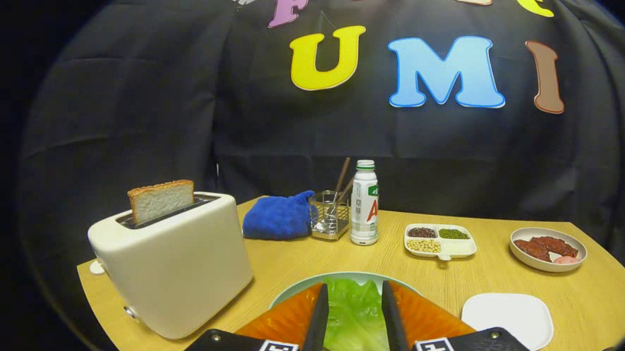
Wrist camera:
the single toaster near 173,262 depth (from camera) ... 201 millimeters
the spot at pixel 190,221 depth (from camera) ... 235 millimeters
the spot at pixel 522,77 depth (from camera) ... 381 millimeters
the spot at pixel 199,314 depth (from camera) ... 214 millimeters
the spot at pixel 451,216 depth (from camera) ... 584 millimeters
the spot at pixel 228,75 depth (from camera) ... 925 millimeters
